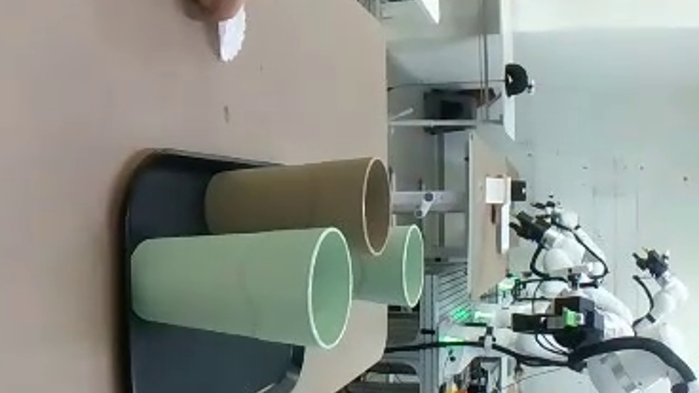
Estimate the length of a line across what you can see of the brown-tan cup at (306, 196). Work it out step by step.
Actual size ≈ 16.2 cm
Edges: (209, 183), (390, 209)
Size in pixels = √((390 - 209)² + (209 - 183)²) = 183 px
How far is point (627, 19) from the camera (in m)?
3.795
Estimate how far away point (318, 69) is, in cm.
83.0
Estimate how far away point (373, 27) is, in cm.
101.6
